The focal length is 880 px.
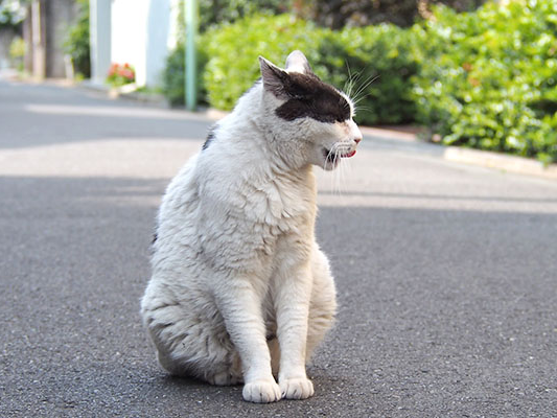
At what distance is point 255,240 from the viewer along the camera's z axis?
3103 mm

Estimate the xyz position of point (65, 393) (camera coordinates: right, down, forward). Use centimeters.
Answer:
(-80, 69, 327)

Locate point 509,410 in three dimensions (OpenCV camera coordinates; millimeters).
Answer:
(833, 726, 3168)

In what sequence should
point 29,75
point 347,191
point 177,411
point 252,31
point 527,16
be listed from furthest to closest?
point 29,75
point 252,31
point 527,16
point 347,191
point 177,411

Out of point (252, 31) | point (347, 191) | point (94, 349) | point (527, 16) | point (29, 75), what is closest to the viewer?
point (94, 349)

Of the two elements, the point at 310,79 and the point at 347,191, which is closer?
the point at 310,79

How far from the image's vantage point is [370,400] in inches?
128

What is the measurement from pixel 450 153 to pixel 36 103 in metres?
13.5

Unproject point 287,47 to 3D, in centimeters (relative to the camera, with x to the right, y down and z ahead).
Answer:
(16, -282, 1529)

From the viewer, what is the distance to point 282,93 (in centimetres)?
307

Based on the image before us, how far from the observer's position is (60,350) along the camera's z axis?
3.85m

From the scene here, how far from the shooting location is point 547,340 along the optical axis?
414cm

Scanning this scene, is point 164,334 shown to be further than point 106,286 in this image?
No

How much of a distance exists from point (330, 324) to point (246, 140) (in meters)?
0.83

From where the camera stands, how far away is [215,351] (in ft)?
10.7

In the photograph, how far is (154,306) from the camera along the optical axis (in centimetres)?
327

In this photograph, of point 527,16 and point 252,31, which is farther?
point 252,31

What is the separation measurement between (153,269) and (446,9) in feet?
34.2

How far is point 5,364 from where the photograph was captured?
3.63m

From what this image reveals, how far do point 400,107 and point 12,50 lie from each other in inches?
2183

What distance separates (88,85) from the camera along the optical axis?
35165 mm

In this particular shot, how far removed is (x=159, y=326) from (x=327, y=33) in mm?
12705

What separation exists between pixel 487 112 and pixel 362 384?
8504 millimetres
